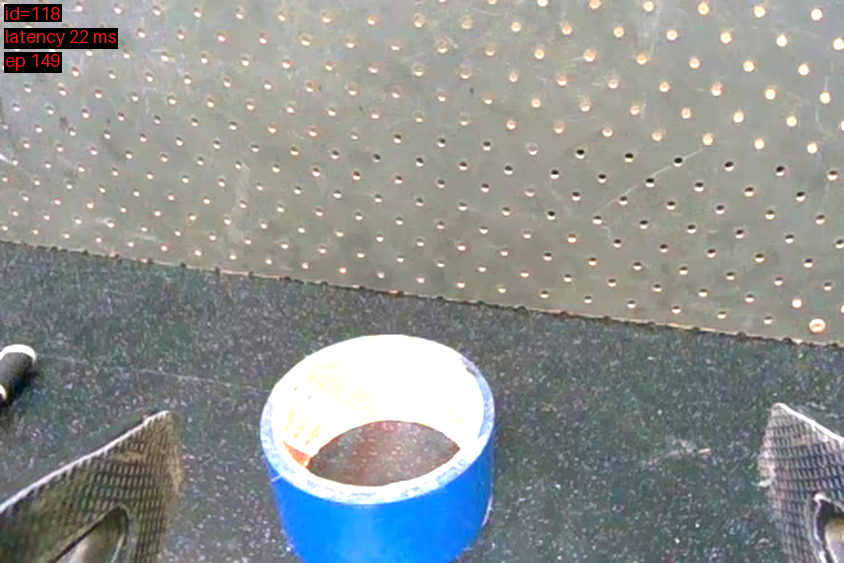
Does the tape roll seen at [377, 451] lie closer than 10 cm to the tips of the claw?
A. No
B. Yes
A
